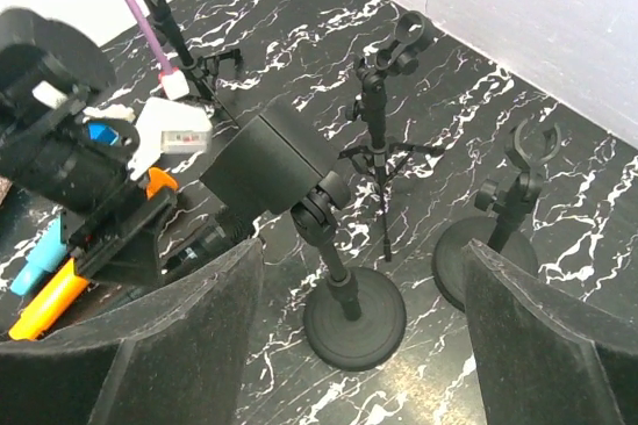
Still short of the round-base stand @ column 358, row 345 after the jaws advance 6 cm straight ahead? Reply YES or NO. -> YES.
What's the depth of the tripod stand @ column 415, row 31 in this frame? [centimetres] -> 36.7 cm.
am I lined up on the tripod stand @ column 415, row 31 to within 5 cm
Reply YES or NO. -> NO.
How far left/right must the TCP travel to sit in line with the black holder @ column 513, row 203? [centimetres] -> 12.1 cm right or so.
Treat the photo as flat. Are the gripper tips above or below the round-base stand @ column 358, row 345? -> In the photo, the gripper tips are above the round-base stand @ column 358, row 345.
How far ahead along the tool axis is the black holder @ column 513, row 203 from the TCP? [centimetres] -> 15.0 cm or so.
